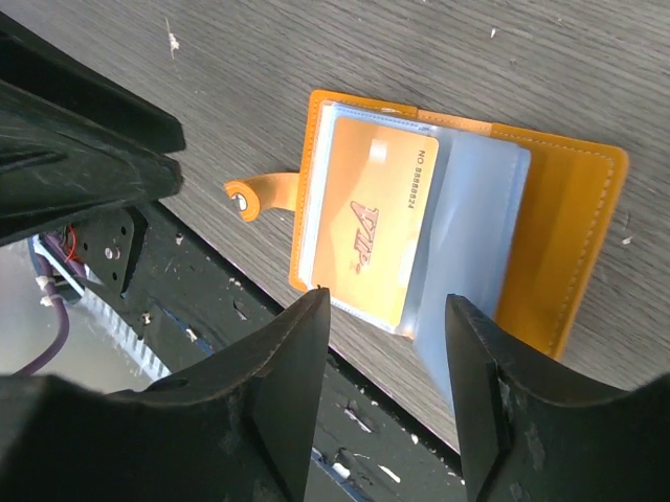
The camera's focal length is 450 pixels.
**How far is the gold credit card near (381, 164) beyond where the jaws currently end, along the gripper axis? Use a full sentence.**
The along-axis distance from the fingertips to the gold credit card near (381, 164) works out to 6.7 cm.

